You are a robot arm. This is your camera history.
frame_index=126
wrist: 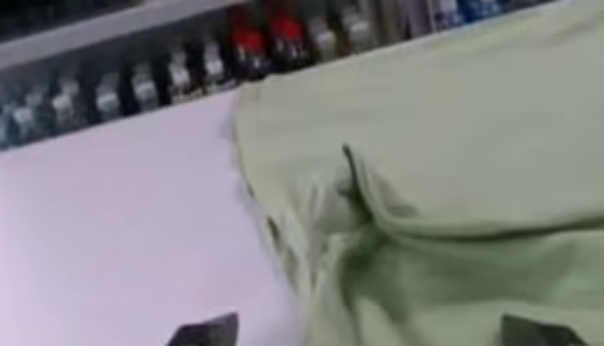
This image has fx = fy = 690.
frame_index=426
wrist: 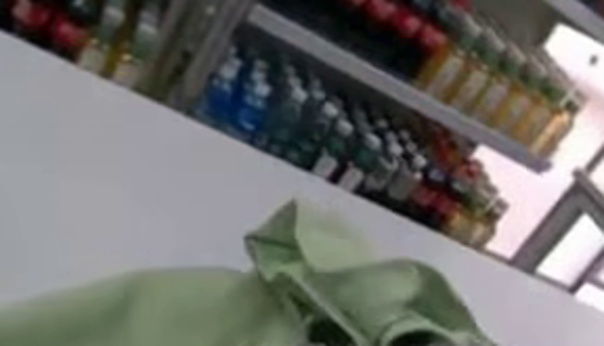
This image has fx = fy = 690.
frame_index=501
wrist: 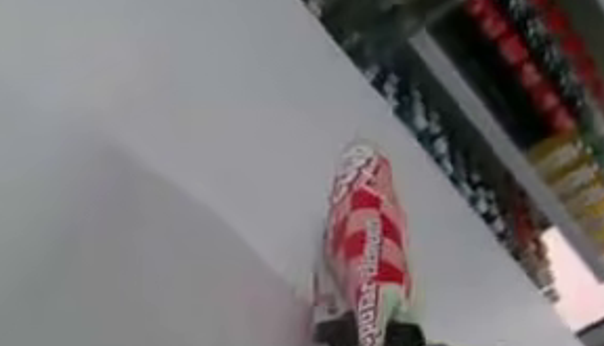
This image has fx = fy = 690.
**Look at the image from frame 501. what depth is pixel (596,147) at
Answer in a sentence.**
Along the camera's viewing axis, pixel (596,147) is 62.6 in out.

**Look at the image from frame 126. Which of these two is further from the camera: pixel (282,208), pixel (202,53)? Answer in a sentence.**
Of pixel (282,208) and pixel (202,53), the camera is farther from pixel (202,53).

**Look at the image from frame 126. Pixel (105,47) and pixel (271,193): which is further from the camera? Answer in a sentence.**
Between pixel (105,47) and pixel (271,193), the object deeper in the scene is pixel (105,47).

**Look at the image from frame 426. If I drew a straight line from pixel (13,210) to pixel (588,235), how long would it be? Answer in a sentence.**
As the crow flies, pixel (13,210) to pixel (588,235) is 109.3 in.

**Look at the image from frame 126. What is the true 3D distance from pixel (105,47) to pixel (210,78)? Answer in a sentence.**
Pixel (105,47) and pixel (210,78) are 12.5 in apart.

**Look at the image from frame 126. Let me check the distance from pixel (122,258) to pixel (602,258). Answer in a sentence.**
Measured in 3D, the distance from pixel (122,258) to pixel (602,258) is 8.6 in.

